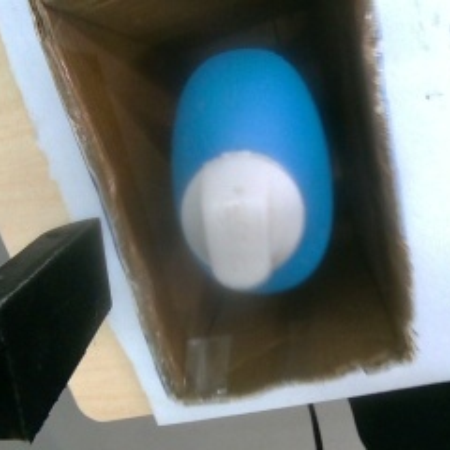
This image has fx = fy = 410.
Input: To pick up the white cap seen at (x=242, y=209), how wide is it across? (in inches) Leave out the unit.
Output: 1.3
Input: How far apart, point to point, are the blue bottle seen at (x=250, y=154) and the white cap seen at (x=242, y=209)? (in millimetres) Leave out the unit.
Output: 18
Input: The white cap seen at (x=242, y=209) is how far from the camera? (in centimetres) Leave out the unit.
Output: 9.8
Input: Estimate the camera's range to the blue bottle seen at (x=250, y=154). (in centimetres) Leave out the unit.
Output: 10.8
